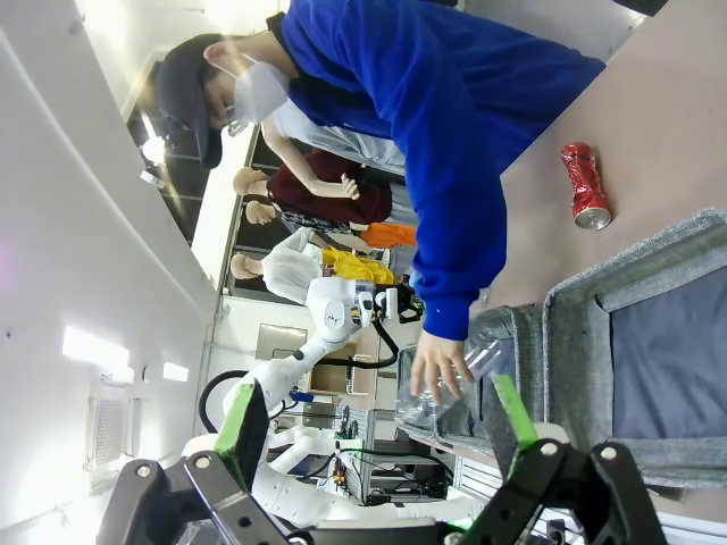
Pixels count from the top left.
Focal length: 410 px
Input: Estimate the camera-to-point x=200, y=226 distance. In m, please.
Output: 5.60 m
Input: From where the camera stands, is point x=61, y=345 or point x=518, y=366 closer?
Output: point x=518, y=366
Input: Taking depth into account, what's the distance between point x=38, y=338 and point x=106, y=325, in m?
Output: 0.79 m
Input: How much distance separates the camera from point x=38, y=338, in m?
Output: 1.69 m
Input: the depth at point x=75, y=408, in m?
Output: 2.03 m
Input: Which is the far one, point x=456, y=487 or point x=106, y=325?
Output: point x=106, y=325
